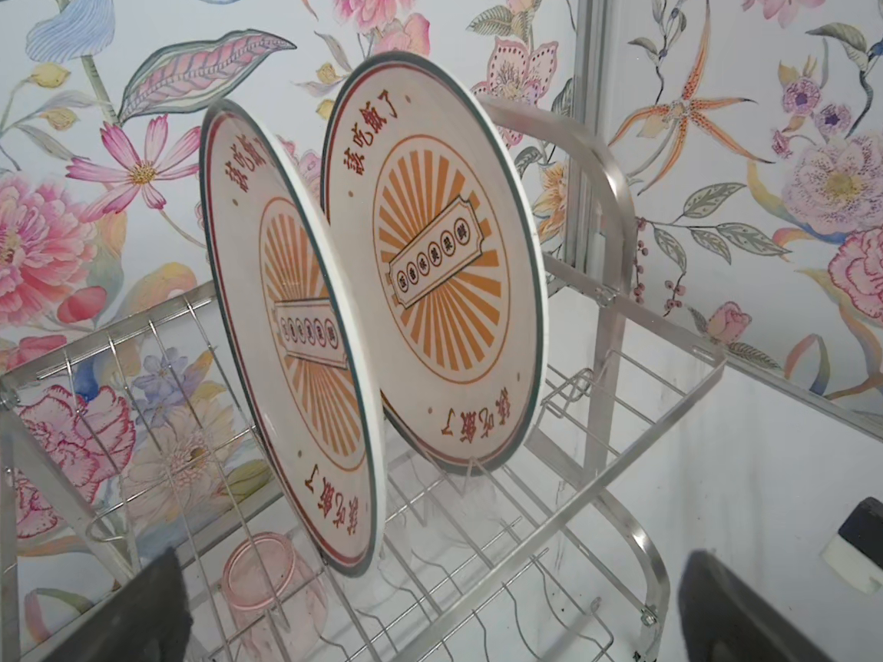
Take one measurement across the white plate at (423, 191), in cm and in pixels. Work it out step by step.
Actual size ≈ 18.2 cm
Edges: (378, 55), (504, 458)
Size in the image = √((504 - 378)² + (458 - 55)²) = 422 px
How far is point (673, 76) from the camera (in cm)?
67.1
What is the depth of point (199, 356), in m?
0.543
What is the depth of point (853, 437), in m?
0.584
